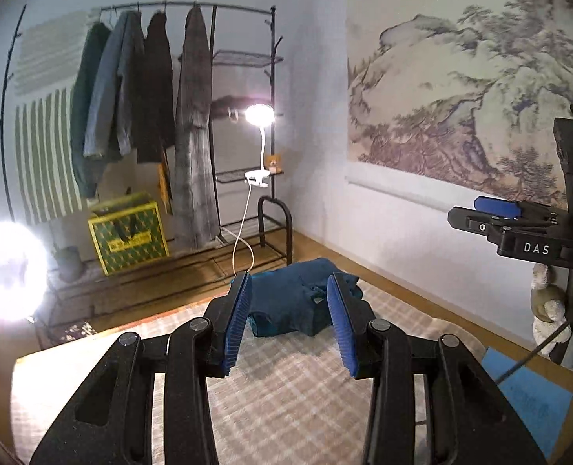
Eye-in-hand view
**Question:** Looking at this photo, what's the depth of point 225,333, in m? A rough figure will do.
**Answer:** 0.08 meters

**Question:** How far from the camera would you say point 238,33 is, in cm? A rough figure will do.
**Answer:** 100 centimeters

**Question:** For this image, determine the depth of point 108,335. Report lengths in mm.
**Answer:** 499 millimeters

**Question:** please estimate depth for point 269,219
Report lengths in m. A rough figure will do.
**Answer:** 1.50 meters

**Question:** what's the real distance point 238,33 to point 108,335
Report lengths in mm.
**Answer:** 1508 millimeters

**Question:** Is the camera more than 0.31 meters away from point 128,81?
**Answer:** Yes

